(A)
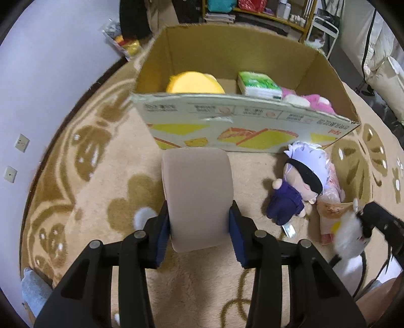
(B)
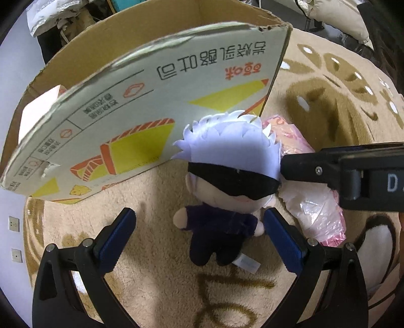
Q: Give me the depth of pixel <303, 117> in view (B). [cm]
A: 14.4 centimetres.
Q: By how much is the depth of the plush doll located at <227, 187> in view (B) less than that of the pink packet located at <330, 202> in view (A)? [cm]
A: 6.1 centimetres.
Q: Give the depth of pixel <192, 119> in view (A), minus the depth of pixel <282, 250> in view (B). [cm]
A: 6.0 centimetres.
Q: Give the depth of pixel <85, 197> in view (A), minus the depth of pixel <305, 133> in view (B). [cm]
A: 4.6 centimetres.
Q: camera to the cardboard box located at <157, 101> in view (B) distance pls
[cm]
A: 7.1 centimetres.
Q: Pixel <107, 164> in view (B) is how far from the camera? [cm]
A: 10.4 centimetres.
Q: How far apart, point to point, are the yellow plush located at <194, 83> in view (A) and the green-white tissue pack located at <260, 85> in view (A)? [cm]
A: 8.6 centimetres.
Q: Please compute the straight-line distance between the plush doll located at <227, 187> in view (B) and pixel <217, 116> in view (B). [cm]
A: 4.8 centimetres.
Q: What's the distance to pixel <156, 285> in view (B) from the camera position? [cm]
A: 10.5 centimetres.
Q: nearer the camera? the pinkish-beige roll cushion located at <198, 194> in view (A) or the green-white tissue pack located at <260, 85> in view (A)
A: The pinkish-beige roll cushion.
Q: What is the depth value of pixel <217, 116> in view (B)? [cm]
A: 10.3 centimetres.
